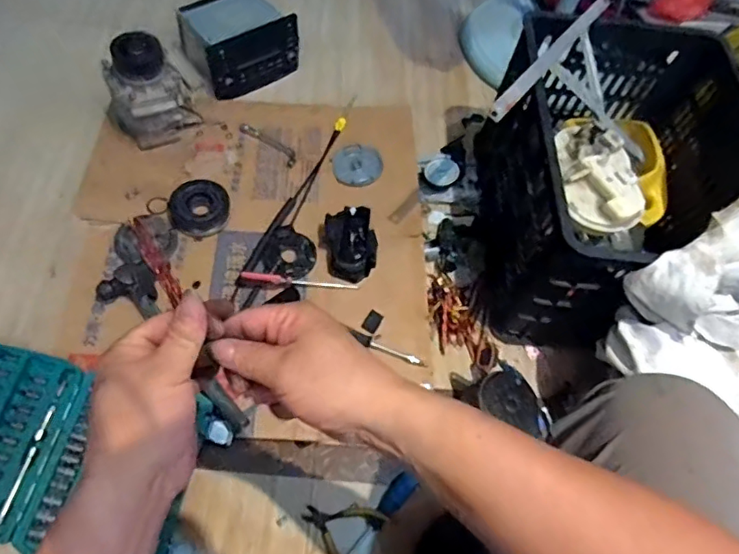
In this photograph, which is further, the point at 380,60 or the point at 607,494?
the point at 380,60

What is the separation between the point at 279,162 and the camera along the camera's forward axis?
1.057 m

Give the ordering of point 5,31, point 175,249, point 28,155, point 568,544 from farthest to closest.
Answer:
point 5,31 → point 28,155 → point 175,249 → point 568,544

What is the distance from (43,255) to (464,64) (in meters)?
1.008

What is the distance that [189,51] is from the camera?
118.8cm

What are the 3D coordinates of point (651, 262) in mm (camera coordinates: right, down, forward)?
(340, -17, 693)

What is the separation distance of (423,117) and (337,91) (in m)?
0.199

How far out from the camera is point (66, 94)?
43.79 inches

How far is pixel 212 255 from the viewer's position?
932 millimetres

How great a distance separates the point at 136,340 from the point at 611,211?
2.152 ft

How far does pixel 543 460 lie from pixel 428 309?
1.993 ft

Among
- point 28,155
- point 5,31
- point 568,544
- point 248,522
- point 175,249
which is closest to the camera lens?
point 568,544

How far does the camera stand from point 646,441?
1.289 feet

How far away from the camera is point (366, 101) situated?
120.0 cm

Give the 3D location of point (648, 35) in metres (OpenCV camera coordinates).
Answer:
(0.519, -0.453, 1.071)

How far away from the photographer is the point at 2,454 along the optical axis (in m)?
0.708

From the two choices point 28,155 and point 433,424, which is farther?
point 28,155

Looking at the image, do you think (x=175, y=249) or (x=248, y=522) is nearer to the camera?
(x=248, y=522)

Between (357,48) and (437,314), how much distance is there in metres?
0.721

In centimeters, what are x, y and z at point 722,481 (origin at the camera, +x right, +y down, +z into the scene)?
(23.4, 13.6, 38.4)

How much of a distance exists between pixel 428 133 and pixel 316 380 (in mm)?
941

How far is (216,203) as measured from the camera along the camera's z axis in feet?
3.171

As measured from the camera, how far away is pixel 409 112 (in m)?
1.140
